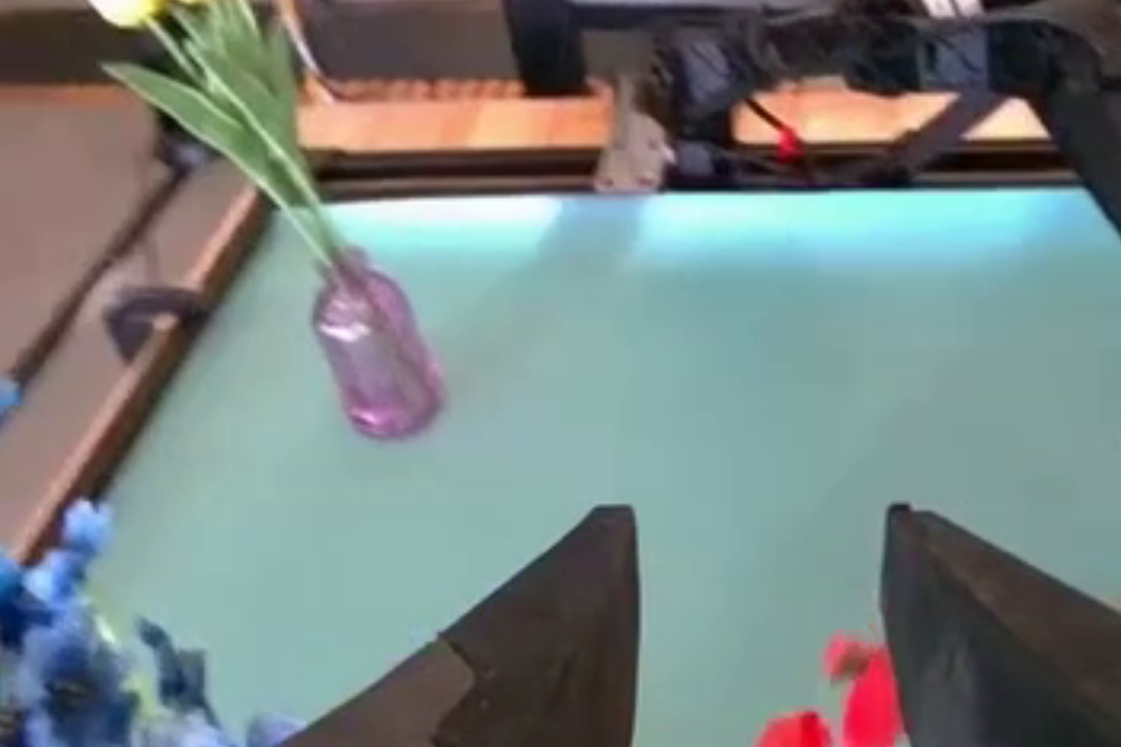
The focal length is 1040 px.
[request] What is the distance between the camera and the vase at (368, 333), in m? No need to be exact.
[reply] 0.64
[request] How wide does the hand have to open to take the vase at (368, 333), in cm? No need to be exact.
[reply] 6
